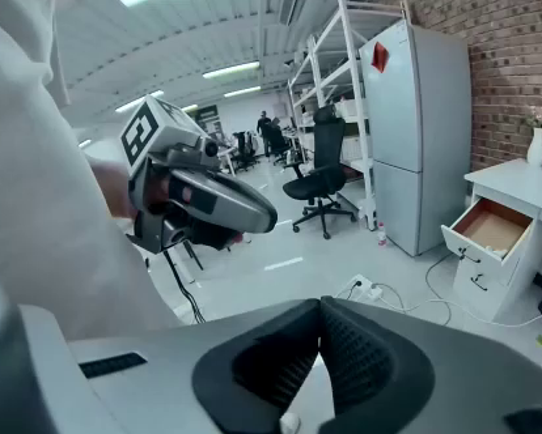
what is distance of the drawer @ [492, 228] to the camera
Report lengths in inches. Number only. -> 23.3
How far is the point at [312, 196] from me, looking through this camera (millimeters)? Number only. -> 1798
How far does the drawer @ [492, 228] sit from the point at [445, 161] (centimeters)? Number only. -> 59.2
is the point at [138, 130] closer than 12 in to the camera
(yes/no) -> Yes.
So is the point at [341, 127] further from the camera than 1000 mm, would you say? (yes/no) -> Yes.
